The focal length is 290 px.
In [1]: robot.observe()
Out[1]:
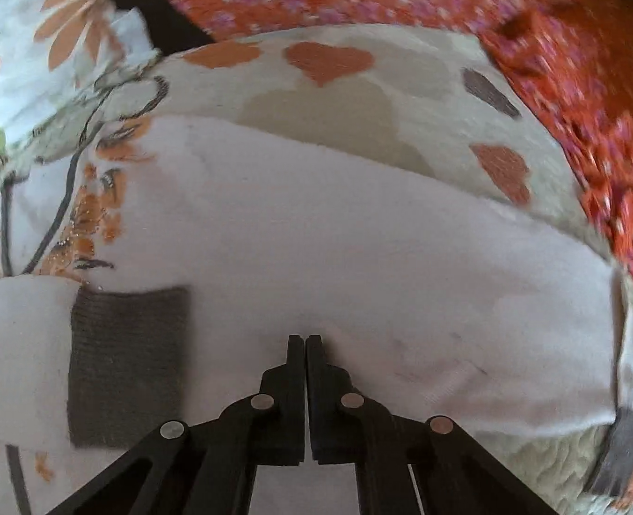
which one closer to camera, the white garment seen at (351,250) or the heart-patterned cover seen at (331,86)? the white garment
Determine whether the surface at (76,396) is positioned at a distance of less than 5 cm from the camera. no
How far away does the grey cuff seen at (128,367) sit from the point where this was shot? 10.3 cm
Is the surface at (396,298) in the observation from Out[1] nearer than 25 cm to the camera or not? yes
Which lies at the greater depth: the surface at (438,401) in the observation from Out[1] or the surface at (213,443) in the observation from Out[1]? the surface at (438,401) in the observation from Out[1]
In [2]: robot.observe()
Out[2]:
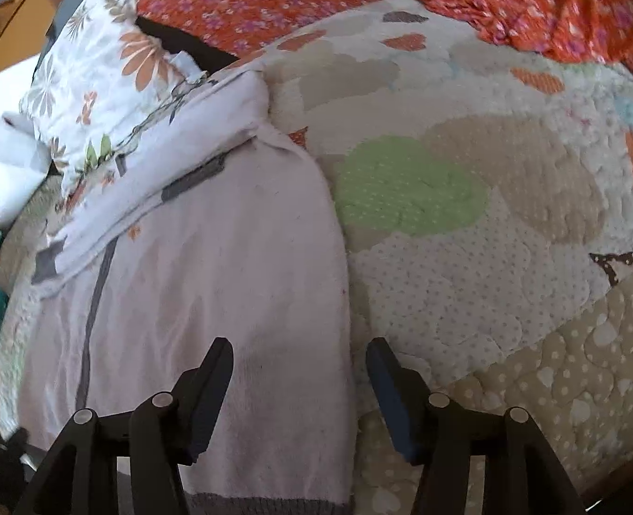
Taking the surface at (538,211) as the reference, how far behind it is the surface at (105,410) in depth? 2.1 cm
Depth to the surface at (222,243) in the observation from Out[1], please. 12.8 cm
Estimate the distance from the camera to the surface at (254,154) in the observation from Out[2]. 21.9 cm
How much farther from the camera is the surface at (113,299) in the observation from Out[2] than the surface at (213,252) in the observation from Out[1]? 6.6 cm
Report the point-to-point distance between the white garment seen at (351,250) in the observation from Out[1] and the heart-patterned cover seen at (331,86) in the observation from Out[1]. 14.1 cm
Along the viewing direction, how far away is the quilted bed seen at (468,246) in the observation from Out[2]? 12.4 cm
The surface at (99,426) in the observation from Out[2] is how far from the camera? 5.5 cm
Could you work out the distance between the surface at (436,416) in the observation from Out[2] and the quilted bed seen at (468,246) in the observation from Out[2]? 8.5 cm
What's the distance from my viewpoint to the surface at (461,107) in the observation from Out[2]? 18.1 cm
